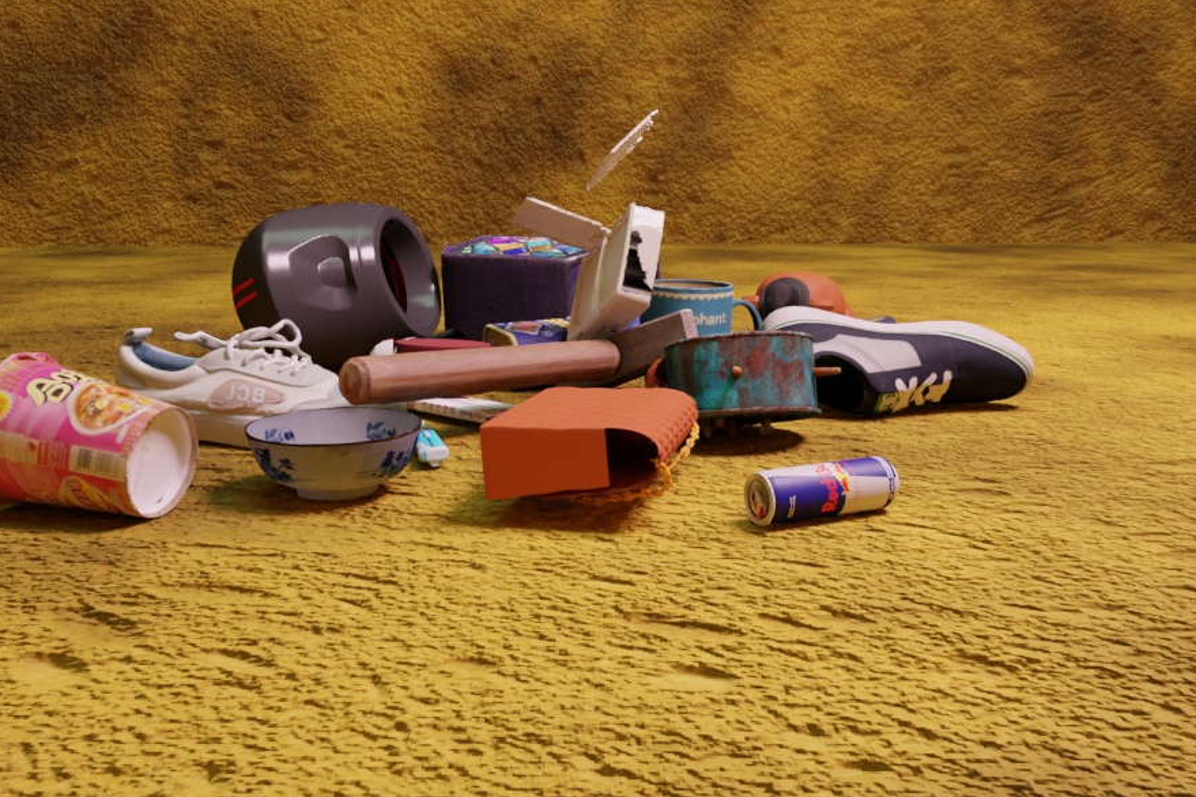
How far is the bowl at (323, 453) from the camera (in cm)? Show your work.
Edges: (246, 440), (421, 426)
Real span across the view ≈ 11.4 cm
Apparent span = √((421 - 246)² + (440 - 426)²) = 176 px
Focal length ≈ 1250 px
Distance from the camera = focal length × real span / apparent span = 1250 × 11.4 / 176 = 81.0 cm
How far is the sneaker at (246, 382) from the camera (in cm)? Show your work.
Edges: (119, 384), (335, 375)
Real span across the view ≈ 16.7 cm
Apparent span = √((335 - 119)² + (384 - 375)²) = 216 px
Distance from the camera = focal length × real span / apparent span = 1250 × 16.7 / 216 = 96.6 cm
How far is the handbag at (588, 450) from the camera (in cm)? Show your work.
Edges: (480, 438), (696, 424)
Real span across the view ≈ 14.0 cm
Apparent span = √((696 - 480)² + (438 - 424)²) = 216 px
Distance from the camera = focal length × real span / apparent span = 1250 × 14.0 / 216 = 81.0 cm
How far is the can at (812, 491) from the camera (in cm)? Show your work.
Edges: (744, 502), (899, 480)
Real span across the view ≈ 9.5 cm
Apparent span = √((899 - 744)² + (502 - 480)²) = 157 px
Distance from the camera = focal length × real span / apparent span = 1250 × 9.5 / 157 = 75.6 cm
